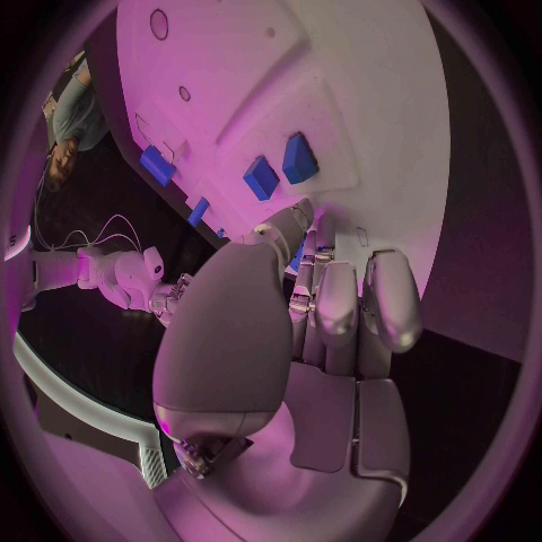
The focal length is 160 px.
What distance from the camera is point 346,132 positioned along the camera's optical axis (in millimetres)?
61

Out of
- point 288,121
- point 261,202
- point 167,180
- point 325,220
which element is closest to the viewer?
point 288,121

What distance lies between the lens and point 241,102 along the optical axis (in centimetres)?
6.8

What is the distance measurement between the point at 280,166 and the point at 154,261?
0.318 m

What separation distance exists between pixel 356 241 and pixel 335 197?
0.138 ft

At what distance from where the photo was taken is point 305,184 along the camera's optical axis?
9.8cm

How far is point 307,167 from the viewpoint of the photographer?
7.6cm

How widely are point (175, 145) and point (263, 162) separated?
11.6 centimetres

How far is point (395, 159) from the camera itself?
0.055 m

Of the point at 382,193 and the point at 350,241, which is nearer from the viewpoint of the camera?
the point at 382,193

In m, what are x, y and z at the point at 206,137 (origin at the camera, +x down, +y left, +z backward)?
(-0.093, 0.058, -0.106)

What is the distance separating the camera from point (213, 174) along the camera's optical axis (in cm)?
16.5

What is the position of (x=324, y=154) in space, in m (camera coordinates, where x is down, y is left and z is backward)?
(-0.052, -0.029, -0.073)

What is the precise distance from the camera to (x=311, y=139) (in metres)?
0.070

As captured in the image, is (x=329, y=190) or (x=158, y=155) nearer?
(x=329, y=190)

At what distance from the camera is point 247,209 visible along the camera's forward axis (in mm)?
192

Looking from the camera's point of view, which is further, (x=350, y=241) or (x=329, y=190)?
(x=350, y=241)

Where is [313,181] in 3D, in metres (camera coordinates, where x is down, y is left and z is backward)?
(-0.048, -0.026, -0.092)

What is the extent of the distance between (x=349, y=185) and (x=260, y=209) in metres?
0.114

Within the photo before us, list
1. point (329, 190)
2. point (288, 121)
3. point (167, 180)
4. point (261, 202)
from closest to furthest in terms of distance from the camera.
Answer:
point (288, 121) < point (329, 190) < point (261, 202) < point (167, 180)

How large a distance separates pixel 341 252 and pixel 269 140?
4.33 inches

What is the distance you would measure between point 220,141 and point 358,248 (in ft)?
0.488

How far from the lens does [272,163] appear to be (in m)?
0.097
